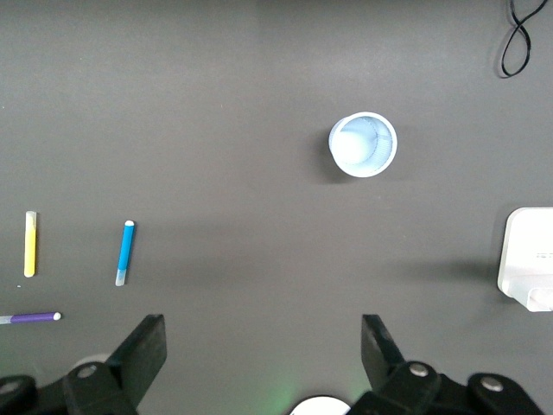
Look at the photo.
depth at the blue cup at pixel (x=364, y=144): 21.3 inches.
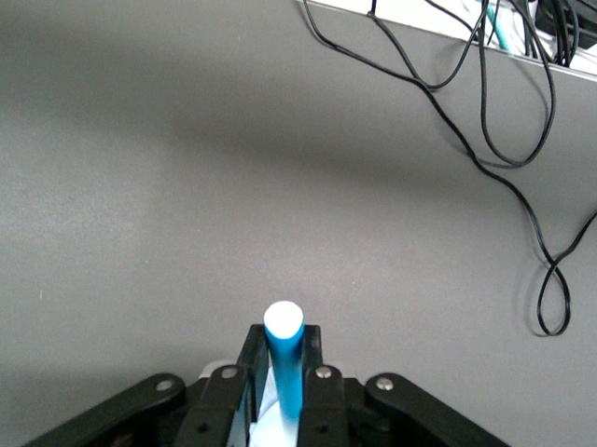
depth at the blue marker at pixel (x=286, y=358): 5.7 inches.
